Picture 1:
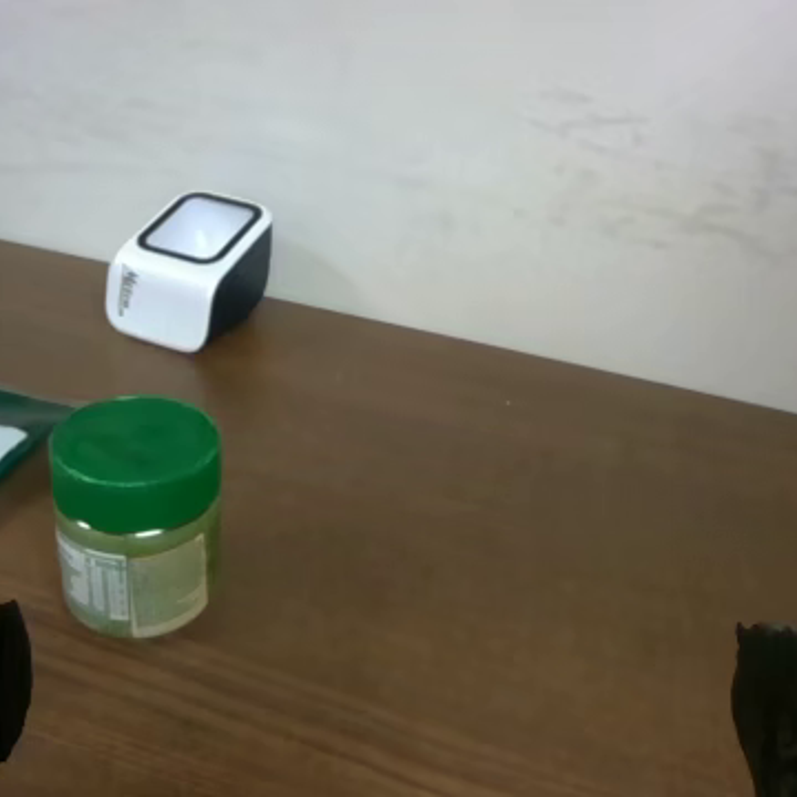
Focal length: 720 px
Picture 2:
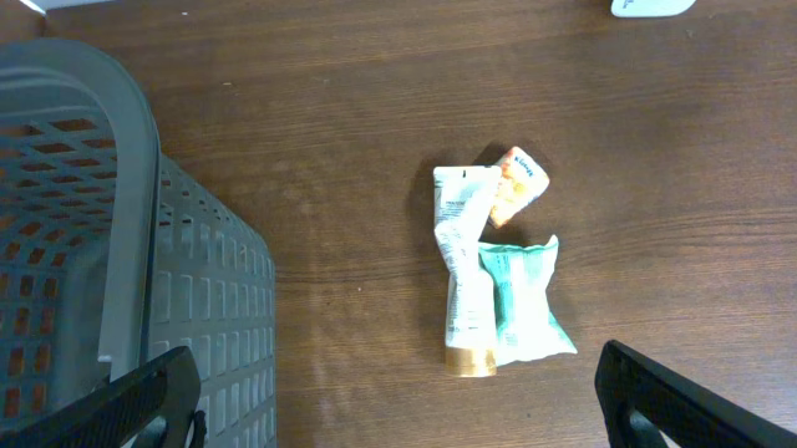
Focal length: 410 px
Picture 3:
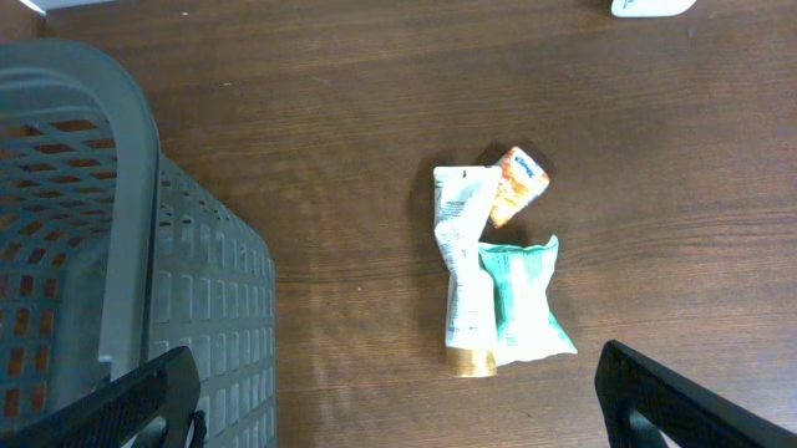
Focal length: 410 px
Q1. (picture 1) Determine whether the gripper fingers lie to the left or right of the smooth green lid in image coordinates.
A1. right

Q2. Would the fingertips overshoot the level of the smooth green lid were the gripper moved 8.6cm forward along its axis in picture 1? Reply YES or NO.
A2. NO

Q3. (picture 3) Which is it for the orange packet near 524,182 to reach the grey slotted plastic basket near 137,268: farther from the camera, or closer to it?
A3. closer

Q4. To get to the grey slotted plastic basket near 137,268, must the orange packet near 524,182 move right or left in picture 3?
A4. left

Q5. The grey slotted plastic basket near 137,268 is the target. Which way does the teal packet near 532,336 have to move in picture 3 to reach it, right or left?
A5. left

